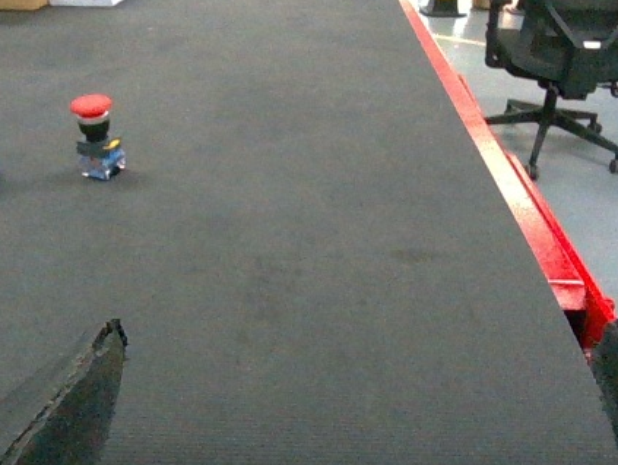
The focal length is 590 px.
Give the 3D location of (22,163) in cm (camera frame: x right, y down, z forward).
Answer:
(-30.4, -7.4, 61.5)

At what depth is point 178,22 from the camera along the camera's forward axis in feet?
3.626

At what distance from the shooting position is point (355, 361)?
396mm

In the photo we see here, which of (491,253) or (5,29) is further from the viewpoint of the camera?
(5,29)

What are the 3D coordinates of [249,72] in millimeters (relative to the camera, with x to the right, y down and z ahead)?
(-92, -244, 881)

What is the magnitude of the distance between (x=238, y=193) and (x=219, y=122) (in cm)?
18.4

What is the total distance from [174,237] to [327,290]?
14.6 centimetres

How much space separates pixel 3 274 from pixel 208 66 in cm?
53.6

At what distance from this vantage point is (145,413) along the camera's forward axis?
362 millimetres

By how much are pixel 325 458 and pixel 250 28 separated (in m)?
0.904

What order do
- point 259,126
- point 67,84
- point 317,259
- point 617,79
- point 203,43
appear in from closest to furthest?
point 317,259 < point 259,126 < point 67,84 < point 203,43 < point 617,79

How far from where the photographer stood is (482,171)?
2.047 ft

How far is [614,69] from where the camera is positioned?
211.5 centimetres

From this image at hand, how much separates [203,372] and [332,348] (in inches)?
3.43

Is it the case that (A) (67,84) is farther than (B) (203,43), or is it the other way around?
(B) (203,43)

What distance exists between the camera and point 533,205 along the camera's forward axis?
1.872 feet

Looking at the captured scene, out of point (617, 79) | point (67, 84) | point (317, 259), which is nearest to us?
point (317, 259)

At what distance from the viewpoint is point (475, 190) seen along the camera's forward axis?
58.9 centimetres

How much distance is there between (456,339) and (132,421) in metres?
0.220

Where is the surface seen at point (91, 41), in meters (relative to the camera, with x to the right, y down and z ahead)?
(-0.379, -0.332, 0.999)

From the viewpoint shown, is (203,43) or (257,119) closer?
(257,119)

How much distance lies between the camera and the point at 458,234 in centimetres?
52.2

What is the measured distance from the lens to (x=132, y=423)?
35.6 centimetres
